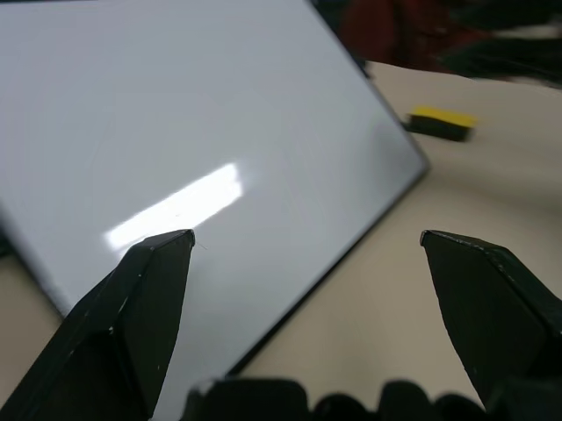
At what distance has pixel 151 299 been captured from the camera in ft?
0.228

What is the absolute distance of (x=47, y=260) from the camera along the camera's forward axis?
0.521ft

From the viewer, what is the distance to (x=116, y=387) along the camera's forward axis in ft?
0.202

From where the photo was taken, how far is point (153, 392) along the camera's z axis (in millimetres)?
70

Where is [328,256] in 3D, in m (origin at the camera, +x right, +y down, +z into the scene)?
(0.035, 0.033, 0.253)

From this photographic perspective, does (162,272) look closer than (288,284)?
Yes

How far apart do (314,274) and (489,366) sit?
170 mm

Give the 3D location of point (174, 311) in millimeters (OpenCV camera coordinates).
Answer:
(-26, 24, 84)

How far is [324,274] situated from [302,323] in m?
0.039

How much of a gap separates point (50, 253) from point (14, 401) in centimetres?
13.0

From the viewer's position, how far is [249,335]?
20.1cm

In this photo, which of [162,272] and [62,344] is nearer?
[62,344]

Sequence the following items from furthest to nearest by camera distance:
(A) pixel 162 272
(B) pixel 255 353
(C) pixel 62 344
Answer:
(B) pixel 255 353, (A) pixel 162 272, (C) pixel 62 344

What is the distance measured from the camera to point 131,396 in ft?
0.215

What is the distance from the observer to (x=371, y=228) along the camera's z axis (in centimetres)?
29.5

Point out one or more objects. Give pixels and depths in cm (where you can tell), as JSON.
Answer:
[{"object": "board", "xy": [175, 131]}, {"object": "eraser", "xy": [439, 122], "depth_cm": 40.1}]

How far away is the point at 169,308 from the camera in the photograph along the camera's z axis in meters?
0.080

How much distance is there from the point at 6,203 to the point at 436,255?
18.3 cm
